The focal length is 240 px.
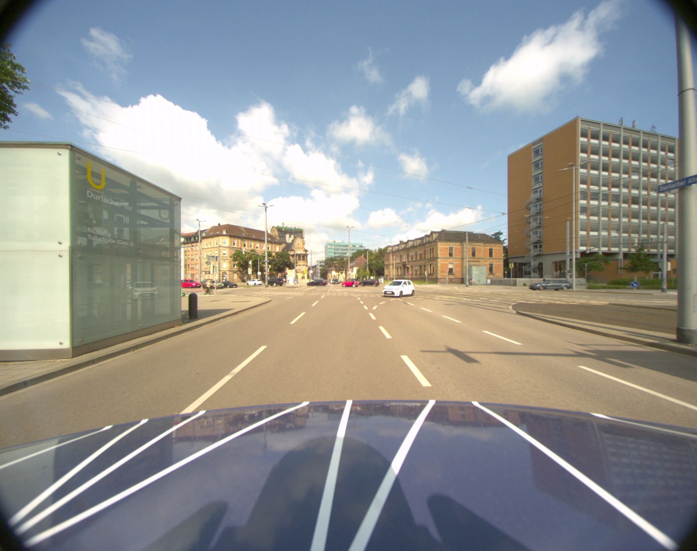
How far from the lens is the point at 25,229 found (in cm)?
437

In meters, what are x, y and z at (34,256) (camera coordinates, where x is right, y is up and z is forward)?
(-5.66, 0.39, 4.40)

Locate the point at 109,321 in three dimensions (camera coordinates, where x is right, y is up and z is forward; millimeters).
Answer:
(-5455, -980, 5561)

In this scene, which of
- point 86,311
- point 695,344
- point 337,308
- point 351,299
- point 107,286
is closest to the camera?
point 86,311

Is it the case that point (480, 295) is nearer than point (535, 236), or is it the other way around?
point (480, 295)

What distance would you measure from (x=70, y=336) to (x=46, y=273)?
1246 mm

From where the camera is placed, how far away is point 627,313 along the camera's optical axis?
1144 cm

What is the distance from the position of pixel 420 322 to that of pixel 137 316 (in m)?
8.66

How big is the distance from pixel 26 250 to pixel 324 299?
53.3 ft

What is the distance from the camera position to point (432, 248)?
63482 millimetres

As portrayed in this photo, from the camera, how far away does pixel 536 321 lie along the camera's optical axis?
962 cm

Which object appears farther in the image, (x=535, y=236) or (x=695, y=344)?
(x=535, y=236)

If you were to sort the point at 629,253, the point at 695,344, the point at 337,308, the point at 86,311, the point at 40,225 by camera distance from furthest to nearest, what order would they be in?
the point at 629,253 > the point at 337,308 > the point at 695,344 > the point at 86,311 > the point at 40,225

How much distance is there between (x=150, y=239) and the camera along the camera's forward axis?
22.2ft

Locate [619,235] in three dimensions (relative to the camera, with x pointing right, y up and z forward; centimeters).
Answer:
(6376, 1009, 5789)

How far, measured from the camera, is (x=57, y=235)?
452cm

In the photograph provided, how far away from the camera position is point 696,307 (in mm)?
12819

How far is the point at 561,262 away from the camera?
60.2 metres

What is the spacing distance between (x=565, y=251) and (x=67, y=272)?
78534mm

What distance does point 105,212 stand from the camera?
5.48 m

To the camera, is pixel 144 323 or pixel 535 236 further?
pixel 535 236

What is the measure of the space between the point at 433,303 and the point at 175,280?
13667mm

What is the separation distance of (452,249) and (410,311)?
176 ft
